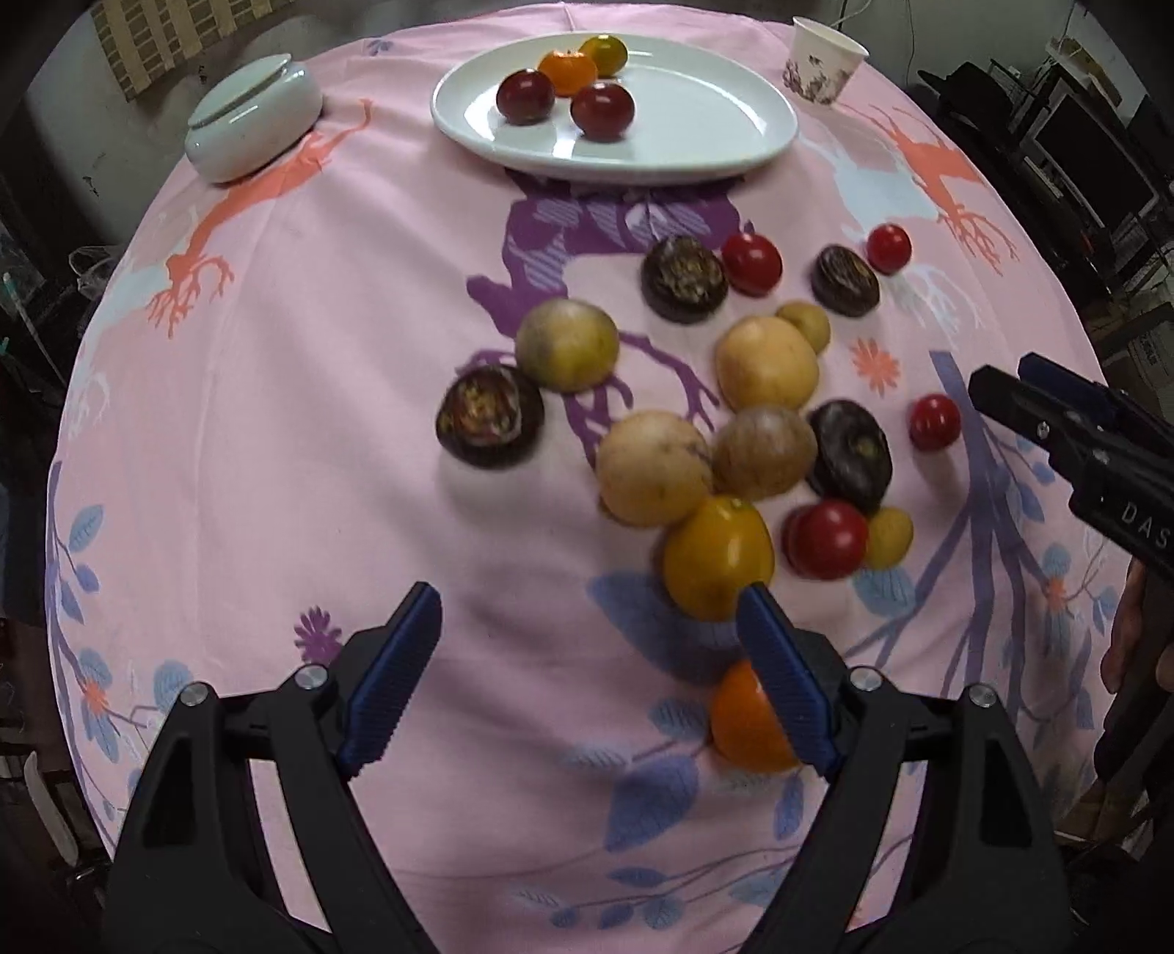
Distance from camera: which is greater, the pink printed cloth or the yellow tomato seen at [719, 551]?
the pink printed cloth
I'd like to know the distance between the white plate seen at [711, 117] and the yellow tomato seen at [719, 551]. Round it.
12 inches
